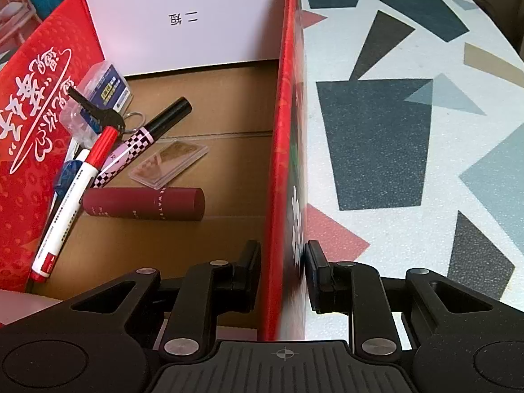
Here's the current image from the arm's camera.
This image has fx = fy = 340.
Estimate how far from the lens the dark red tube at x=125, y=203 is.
232 mm
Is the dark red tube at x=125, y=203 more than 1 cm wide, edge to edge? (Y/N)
Y
